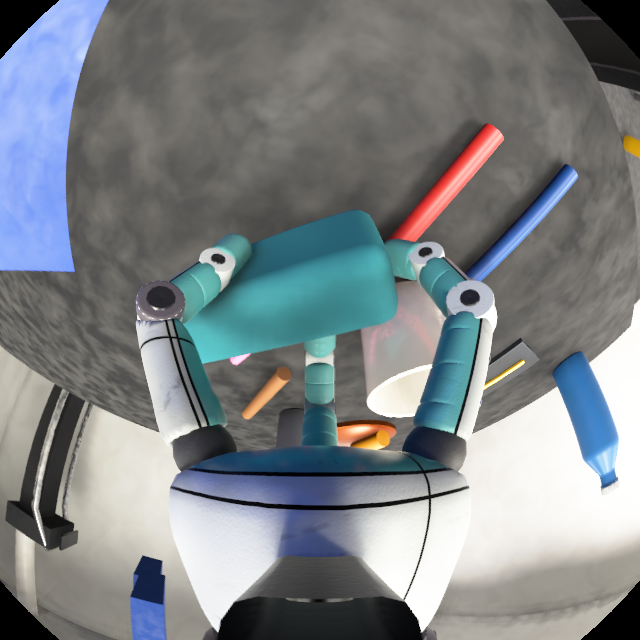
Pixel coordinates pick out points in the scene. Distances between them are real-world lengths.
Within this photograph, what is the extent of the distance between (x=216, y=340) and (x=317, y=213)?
11.4cm

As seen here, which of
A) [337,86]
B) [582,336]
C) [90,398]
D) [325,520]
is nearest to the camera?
[325,520]

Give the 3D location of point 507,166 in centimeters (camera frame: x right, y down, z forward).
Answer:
(13.8, -11.3, 12.1)

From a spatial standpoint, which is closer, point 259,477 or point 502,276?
point 259,477

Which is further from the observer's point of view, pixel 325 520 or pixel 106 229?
pixel 106 229

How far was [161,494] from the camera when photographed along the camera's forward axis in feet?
5.532

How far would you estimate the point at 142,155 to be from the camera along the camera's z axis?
11.7 cm

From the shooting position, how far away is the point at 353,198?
0.154 m

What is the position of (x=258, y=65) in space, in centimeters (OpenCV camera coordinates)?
(-3.5, -14.6, 8.6)

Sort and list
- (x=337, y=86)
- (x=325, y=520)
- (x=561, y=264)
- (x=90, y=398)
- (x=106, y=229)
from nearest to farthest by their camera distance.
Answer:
(x=325, y=520)
(x=337, y=86)
(x=106, y=229)
(x=561, y=264)
(x=90, y=398)

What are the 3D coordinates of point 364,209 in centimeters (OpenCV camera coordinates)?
(3.1, -7.7, 15.9)

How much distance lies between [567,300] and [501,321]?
11.9cm

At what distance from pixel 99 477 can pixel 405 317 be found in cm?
298.2

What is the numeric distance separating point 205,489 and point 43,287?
16.36 inches

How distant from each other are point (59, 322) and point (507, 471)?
12.394 ft

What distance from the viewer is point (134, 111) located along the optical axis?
0.298 ft

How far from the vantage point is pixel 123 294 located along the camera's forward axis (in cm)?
21.2

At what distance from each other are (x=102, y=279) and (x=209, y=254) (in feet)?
0.750

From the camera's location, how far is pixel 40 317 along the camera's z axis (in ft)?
0.782

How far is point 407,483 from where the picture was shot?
0.032 metres

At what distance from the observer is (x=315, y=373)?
0.387 feet

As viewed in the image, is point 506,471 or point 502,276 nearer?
point 502,276

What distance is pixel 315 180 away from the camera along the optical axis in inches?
5.69
